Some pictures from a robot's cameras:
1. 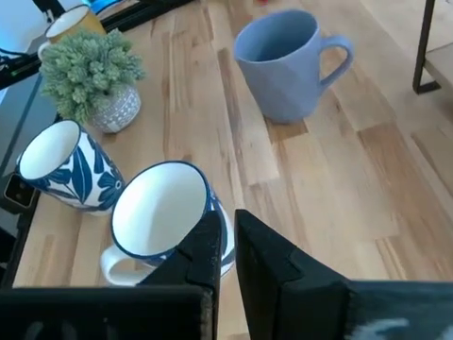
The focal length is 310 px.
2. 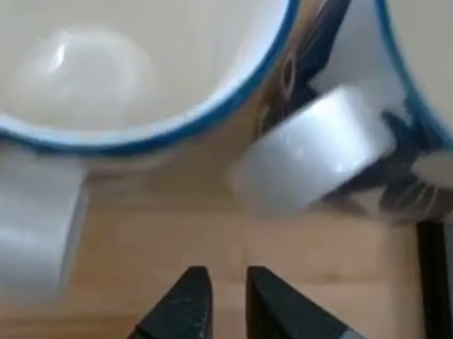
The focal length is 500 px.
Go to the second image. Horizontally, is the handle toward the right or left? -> right
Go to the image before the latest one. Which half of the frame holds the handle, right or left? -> right
